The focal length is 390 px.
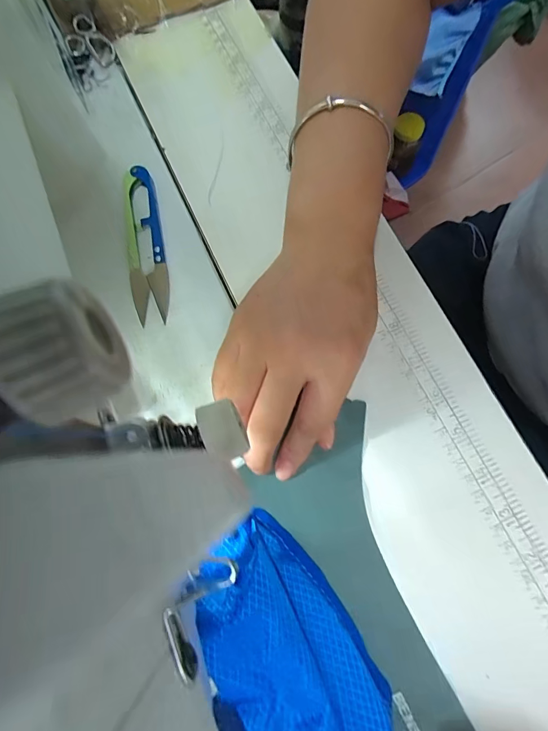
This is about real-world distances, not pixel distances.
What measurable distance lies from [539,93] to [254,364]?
128.1 cm

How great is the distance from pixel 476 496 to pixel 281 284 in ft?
0.553

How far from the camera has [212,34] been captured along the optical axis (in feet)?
1.064

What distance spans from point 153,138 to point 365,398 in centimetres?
25.8

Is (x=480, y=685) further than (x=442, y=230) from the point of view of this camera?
No

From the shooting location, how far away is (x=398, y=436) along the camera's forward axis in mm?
240

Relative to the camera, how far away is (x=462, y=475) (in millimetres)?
233

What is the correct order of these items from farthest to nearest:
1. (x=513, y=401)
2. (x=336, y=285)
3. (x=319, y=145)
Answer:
(x=513, y=401) > (x=319, y=145) > (x=336, y=285)

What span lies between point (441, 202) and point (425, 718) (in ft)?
3.818

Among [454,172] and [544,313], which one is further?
[454,172]

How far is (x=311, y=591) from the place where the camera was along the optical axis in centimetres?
21.1

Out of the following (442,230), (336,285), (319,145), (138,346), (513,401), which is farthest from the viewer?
(442,230)

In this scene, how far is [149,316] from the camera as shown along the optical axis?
26.6 centimetres

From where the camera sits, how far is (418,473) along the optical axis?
0.769 ft

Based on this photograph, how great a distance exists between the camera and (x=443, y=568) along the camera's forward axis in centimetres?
22.4

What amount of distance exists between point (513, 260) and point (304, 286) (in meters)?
0.227

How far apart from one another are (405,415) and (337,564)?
9.8 centimetres

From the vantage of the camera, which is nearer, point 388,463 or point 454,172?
point 388,463

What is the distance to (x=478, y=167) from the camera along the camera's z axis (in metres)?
1.093

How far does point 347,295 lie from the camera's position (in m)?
0.202

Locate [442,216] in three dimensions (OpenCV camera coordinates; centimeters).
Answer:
(48.4, -42.6, 111.2)

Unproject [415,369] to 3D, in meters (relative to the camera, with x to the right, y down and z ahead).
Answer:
(0.091, 0.003, 0.249)

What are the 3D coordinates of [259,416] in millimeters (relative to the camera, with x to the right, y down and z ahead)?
(-7, 26, 196)
